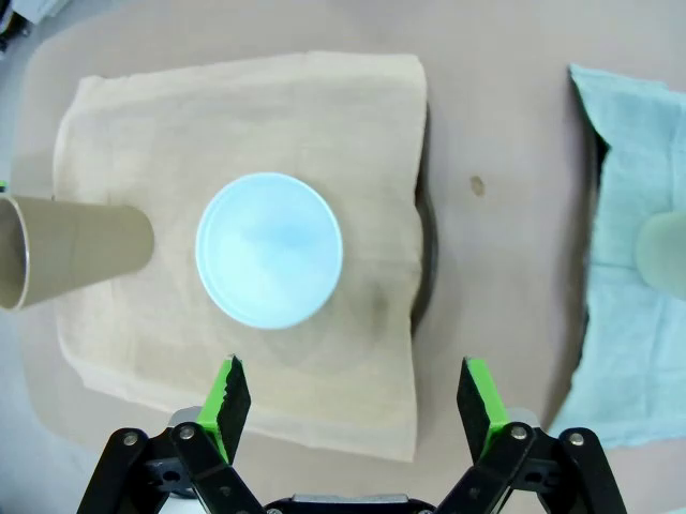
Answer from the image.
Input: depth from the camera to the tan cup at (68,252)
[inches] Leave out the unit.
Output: 9.3
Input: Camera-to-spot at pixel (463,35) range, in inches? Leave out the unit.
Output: 11.2
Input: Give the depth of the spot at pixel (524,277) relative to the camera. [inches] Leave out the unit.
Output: 11.8
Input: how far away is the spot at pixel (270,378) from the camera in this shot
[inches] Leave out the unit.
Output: 13.2
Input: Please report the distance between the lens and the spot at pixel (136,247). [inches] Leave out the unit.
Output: 13.0
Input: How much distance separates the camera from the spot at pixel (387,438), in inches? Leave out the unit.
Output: 13.3
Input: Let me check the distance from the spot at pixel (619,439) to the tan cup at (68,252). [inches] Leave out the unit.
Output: 20.3
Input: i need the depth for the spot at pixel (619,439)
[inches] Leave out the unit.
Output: 11.6
